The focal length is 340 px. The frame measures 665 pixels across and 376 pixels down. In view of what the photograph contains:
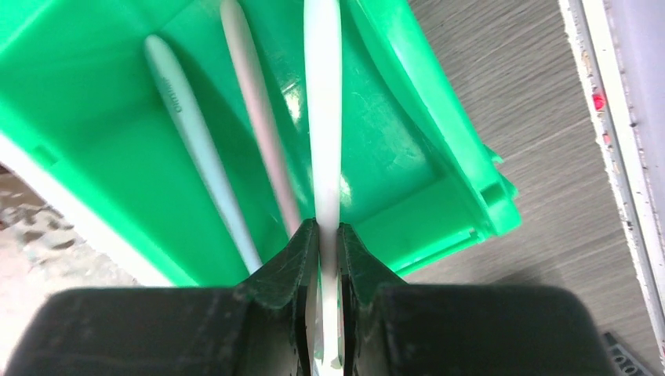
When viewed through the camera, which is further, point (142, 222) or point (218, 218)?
point (218, 218)

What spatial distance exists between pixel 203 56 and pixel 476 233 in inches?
6.13

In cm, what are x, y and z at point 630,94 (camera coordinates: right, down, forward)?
(18.5, -5.9, 20.9)

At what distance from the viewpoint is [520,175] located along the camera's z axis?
0.19 m

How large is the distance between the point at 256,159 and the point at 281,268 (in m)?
0.11

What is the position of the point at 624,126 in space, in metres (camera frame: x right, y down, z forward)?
(0.191, -0.041, 0.221)

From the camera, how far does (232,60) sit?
0.17m

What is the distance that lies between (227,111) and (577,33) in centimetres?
20.7

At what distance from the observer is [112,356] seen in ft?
0.10

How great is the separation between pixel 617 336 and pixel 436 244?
19.4 centimetres

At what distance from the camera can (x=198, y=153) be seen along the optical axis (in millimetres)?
158

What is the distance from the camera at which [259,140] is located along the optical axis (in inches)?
6.40

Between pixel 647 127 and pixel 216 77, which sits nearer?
pixel 216 77

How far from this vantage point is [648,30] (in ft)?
0.61

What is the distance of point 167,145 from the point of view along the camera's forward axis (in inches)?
6.00

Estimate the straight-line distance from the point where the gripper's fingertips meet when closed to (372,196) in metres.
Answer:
0.06

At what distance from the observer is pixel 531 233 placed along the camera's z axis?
0.21 metres

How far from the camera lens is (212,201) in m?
0.16

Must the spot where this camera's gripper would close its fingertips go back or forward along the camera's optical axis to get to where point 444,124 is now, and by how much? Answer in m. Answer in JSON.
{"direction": "back", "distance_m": 0.049}

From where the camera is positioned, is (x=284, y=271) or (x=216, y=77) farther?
(x=216, y=77)

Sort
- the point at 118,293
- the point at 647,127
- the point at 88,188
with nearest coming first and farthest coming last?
the point at 118,293 → the point at 88,188 → the point at 647,127

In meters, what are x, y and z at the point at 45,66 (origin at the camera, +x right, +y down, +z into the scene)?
(-0.091, -0.039, 0.106)

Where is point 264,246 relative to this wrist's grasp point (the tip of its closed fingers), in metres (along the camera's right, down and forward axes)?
(-0.035, 0.015, 0.038)

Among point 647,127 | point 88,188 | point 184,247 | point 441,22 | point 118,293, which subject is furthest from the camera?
point 647,127

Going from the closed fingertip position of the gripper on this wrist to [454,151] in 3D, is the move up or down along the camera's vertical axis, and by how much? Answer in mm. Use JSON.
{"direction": "up", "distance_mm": 28}

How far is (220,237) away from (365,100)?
98mm

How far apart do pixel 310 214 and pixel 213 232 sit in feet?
0.21
